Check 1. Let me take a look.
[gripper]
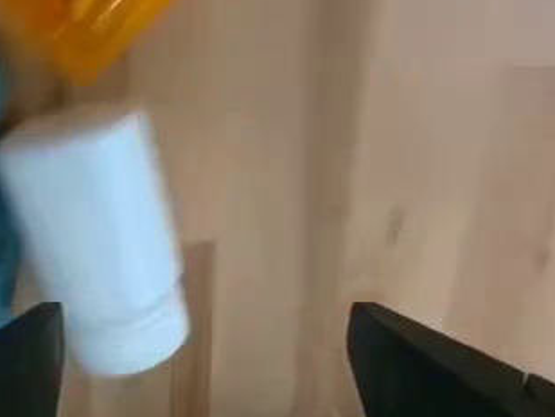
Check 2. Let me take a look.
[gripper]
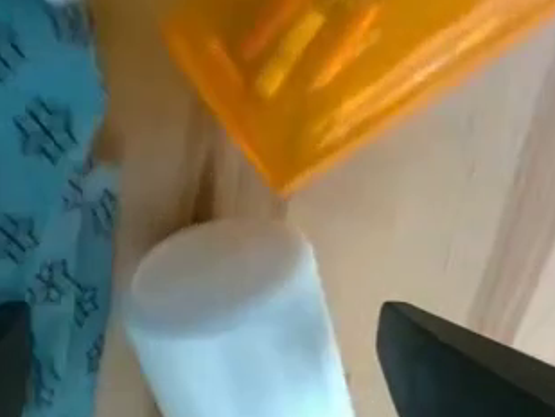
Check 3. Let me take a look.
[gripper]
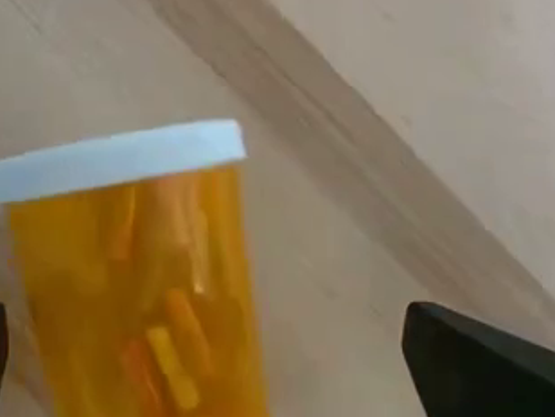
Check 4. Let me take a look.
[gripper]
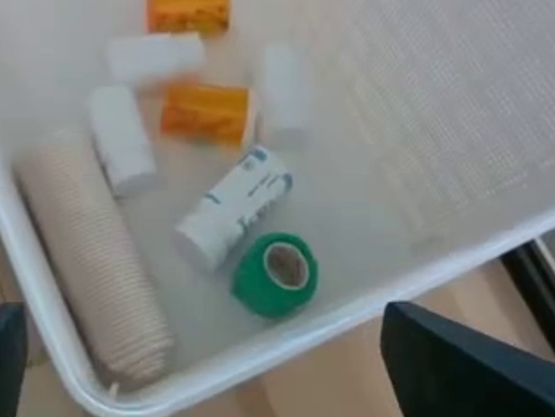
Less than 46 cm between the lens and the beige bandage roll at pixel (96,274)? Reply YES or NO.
YES

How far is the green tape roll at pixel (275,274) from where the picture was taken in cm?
approx. 38.8 cm

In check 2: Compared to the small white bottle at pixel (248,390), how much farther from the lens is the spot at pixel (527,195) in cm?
approx. 4.4 cm

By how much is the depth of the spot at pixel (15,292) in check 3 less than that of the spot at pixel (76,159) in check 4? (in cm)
25.9 cm

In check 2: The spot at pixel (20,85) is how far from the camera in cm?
approx. 9.1 cm

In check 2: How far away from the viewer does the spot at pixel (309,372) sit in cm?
approx. 10.6 cm

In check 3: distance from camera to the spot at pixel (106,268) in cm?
approx. 9.4 cm

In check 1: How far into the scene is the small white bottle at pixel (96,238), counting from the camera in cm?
approx. 13.9 cm

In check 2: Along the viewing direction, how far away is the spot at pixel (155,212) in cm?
approx. 12.0 cm

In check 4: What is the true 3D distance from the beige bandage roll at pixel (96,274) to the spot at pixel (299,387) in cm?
approx. 15.6 cm

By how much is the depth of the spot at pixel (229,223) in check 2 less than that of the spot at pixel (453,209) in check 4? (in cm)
29.4 cm

